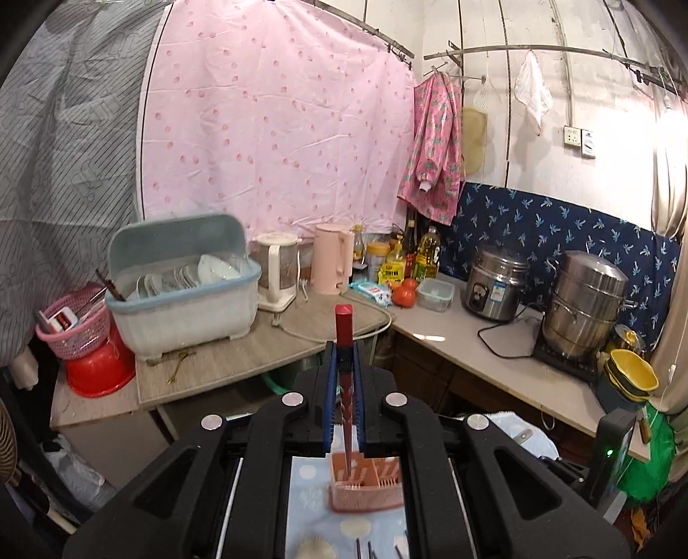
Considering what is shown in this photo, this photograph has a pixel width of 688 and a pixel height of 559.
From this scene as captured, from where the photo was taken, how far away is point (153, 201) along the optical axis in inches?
23.63

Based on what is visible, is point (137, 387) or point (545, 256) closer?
point (137, 387)

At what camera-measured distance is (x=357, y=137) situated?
3.310ft

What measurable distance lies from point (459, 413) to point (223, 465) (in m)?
1.135

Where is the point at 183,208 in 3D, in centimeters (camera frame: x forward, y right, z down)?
(67.6, -48.8, -21.4)

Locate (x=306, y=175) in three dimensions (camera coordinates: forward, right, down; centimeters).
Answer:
(91.3, -14.1, -38.1)

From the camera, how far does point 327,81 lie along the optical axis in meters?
0.801

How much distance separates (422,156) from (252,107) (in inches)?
29.83

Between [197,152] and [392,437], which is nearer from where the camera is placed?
[392,437]

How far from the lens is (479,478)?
0.143 ft

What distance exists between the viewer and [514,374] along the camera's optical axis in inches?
25.07

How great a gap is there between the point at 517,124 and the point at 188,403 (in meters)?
1.736

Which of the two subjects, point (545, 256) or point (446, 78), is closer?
point (545, 256)

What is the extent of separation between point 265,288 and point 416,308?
0.569 meters

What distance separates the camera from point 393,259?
111.1 centimetres

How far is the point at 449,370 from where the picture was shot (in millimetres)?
875

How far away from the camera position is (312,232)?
40.66 inches
